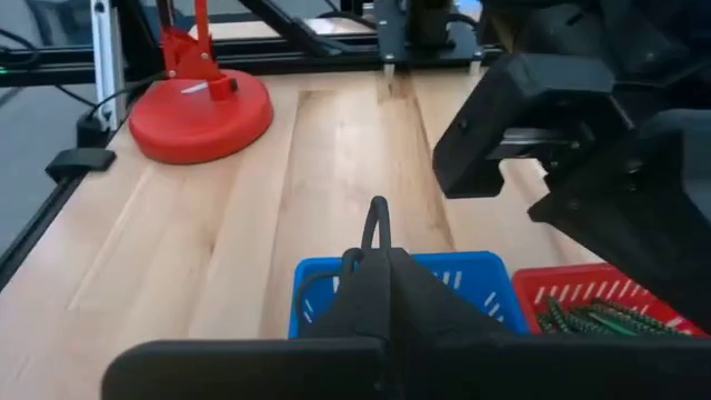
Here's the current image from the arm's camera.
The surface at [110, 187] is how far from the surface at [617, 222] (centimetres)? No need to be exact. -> 38 centimetres
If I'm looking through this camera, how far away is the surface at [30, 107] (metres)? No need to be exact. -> 0.43 metres
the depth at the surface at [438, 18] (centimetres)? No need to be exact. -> 43 centimetres
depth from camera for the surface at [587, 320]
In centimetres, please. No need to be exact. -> 19 centimetres
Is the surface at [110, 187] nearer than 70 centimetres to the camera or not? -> Yes
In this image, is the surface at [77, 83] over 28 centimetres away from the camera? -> Yes
